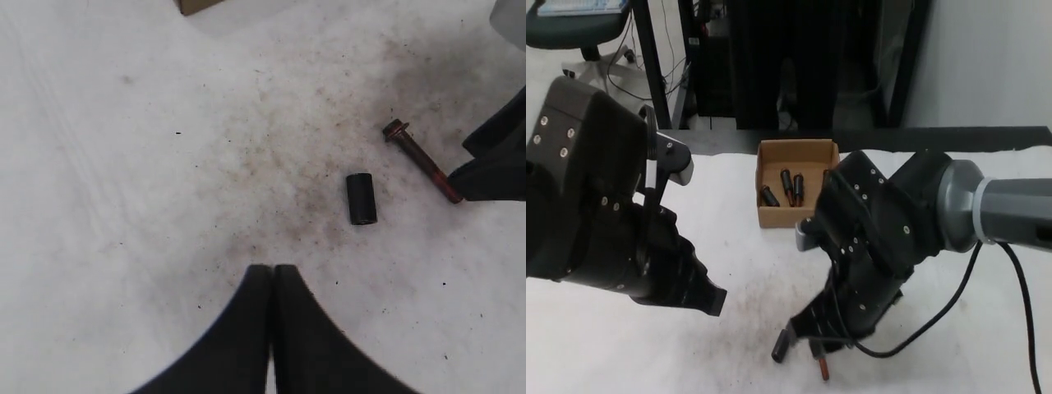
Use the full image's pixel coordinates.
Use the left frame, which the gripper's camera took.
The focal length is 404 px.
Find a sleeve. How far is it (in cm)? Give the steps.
Position in the image: (361, 198)
Edges: (358, 174), (364, 225)
Span in the image = √((364 − 358)² + (225 − 174)²) = 51 px
Real span ≈ 3.5 cm
Depth = focal length × real span / span in the image = 404 × 3.5 / 51 = 27.7 cm
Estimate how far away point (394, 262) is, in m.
0.28
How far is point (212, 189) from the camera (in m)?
0.28
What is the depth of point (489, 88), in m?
0.32
